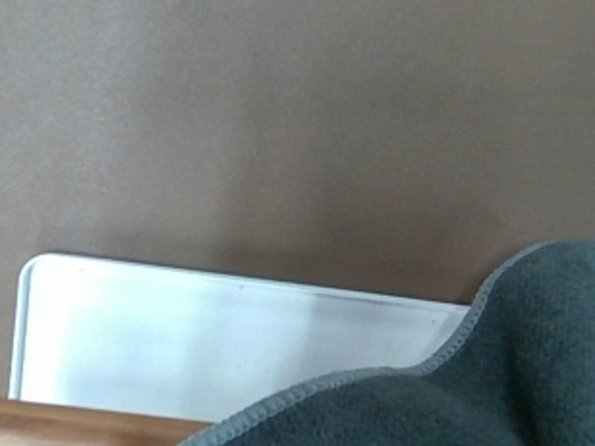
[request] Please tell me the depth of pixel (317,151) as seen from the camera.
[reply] Around 286 mm.
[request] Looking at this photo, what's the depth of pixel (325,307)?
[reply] Around 287 mm.
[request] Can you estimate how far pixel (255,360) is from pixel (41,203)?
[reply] Around 100 mm.
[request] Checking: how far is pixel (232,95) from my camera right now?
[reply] Around 279 mm.
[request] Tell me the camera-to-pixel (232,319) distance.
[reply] Around 282 mm.
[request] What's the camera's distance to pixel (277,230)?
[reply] Around 287 mm.
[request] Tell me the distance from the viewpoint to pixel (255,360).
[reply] Around 285 mm.
